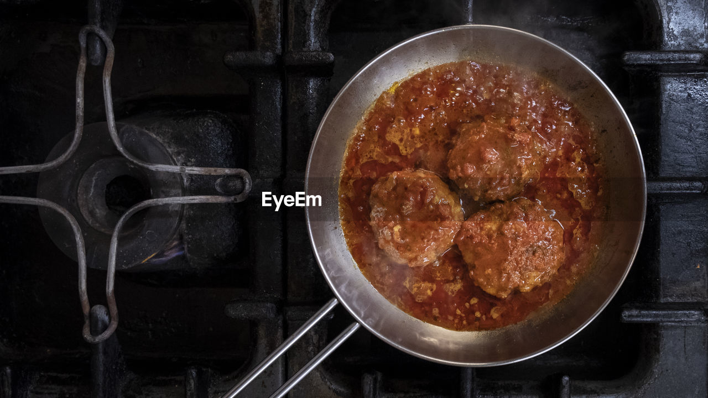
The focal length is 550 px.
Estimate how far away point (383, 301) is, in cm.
40.8
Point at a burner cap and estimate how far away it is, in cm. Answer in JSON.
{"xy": [112, 196], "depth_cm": 45.7}
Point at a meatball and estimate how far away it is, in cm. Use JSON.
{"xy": [511, 247], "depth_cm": 37.7}
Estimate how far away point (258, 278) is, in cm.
41.8
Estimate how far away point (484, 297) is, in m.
0.405
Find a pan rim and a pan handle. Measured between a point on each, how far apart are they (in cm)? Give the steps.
Pan rim: at (633, 251), depth ≈ 38.0 cm
Pan handle: at (288, 345), depth ≈ 35.6 cm
Offset across the image ≈ 24.3 cm
Depth offset = 38.0 − 35.6 = 2.4 cm
Straight-line distance = √(offset across the image² + depth offset²) = √(24.3² + 2.4²) = 24.4 cm
